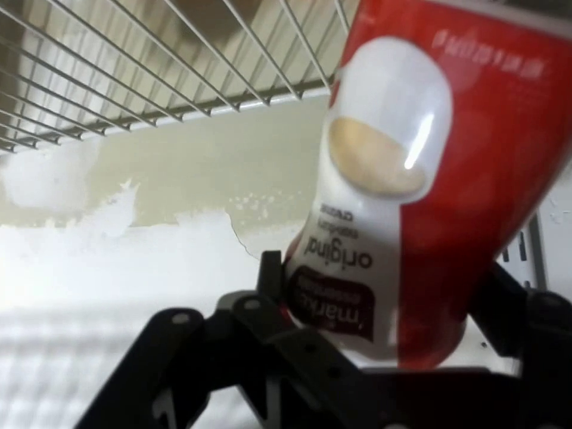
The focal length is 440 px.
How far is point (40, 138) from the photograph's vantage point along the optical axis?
379 millimetres

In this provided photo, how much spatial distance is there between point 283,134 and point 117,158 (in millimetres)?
162

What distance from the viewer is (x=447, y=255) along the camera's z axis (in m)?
0.120

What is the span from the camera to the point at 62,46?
24.7cm

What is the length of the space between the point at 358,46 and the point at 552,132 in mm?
52

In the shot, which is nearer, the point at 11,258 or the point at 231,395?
the point at 231,395

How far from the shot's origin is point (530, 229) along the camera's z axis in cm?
27.5

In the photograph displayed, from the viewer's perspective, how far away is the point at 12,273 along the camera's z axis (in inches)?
16.94

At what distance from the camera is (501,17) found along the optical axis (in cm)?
9.4

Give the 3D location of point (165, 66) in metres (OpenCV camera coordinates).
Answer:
(-0.076, -0.093, 0.278)

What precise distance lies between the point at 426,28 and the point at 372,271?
66 millimetres

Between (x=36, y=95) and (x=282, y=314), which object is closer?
(x=282, y=314)

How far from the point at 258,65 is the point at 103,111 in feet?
0.454

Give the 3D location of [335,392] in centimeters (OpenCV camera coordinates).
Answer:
(0.9, 3.3, 8.0)

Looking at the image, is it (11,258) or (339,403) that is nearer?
(339,403)

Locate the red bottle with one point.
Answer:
(445,179)

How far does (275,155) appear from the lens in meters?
0.353

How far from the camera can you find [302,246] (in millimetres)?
141
